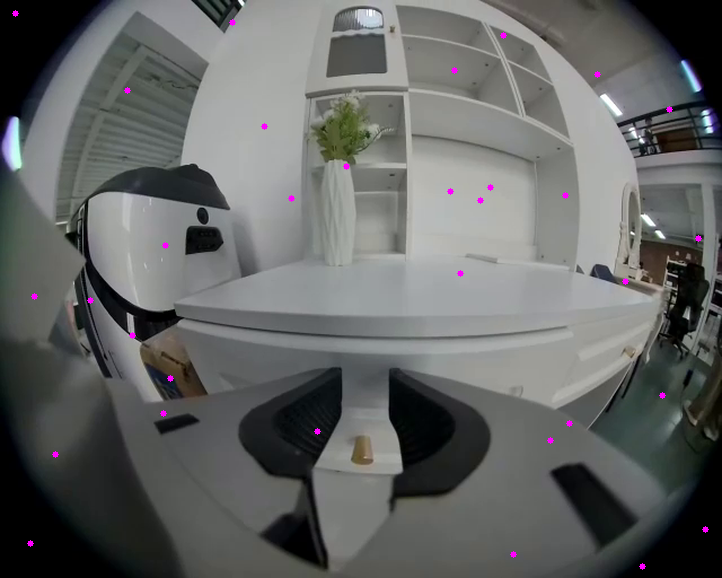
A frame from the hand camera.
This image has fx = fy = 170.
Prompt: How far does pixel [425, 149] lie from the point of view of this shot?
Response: 57 cm

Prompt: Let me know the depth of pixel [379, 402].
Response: 11 cm

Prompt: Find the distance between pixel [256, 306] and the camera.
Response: 12 cm

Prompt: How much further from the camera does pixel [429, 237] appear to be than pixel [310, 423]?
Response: 59 cm

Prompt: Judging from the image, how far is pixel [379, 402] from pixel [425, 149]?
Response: 83 cm

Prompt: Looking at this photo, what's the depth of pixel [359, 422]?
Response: 12 cm

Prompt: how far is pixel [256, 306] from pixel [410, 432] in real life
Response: 14 cm

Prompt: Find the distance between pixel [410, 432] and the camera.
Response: 8 cm

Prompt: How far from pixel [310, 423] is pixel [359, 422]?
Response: 8 cm

